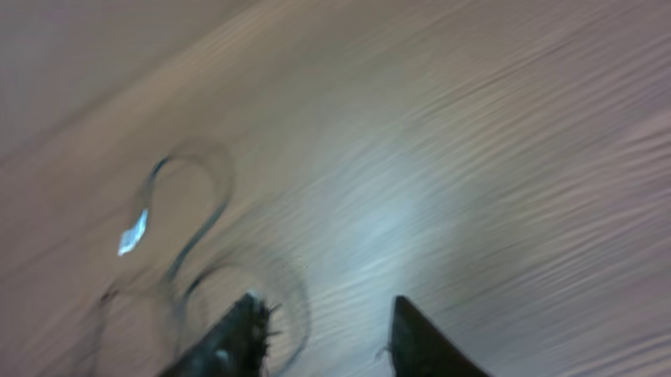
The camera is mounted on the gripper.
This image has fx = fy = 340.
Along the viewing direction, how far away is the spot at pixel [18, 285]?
18.6 inches
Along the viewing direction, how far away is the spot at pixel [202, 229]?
16.4 inches
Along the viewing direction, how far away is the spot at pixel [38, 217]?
19.0 inches
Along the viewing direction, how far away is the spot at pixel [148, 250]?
17.0 inches
